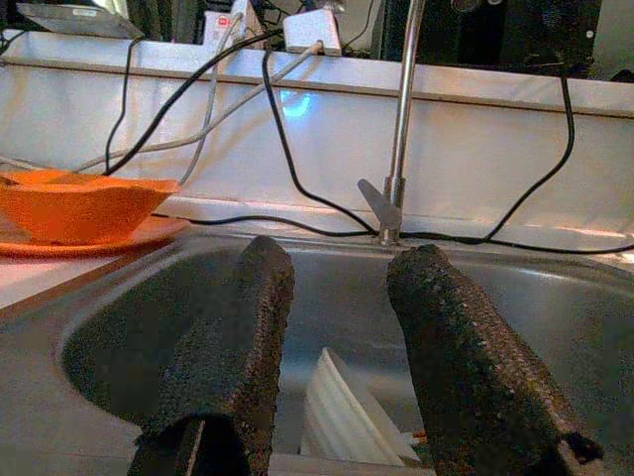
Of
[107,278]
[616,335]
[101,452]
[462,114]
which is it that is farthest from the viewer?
[462,114]

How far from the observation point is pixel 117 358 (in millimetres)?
263

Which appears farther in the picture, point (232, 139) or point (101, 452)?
point (232, 139)

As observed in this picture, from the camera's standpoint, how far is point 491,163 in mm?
568

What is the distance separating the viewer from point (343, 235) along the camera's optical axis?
0.552 metres

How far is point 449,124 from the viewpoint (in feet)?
1.829

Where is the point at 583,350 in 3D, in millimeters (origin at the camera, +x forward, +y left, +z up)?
(431, -290, -130)

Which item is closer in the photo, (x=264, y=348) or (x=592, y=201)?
(x=264, y=348)

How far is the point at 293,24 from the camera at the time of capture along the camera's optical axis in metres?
0.493

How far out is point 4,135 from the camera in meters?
0.551

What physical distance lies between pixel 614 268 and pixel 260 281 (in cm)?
56.3

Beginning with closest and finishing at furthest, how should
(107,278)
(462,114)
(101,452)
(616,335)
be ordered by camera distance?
1. (101,452)
2. (107,278)
3. (616,335)
4. (462,114)

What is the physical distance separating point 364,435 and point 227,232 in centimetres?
31.0

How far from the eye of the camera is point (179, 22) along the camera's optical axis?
0.576 m

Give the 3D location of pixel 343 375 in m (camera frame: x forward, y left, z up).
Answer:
(0.303, -0.020, -0.109)

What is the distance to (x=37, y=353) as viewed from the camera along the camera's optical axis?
0.179 metres

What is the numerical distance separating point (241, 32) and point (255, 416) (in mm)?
547

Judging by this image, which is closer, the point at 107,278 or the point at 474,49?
the point at 107,278

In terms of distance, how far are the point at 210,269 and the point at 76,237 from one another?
0.428 ft

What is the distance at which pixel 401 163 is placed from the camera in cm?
50.8

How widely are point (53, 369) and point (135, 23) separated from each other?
0.495m

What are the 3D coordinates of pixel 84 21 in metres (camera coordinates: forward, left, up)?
(0.486, 0.286, 0.257)

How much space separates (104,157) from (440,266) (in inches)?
21.66
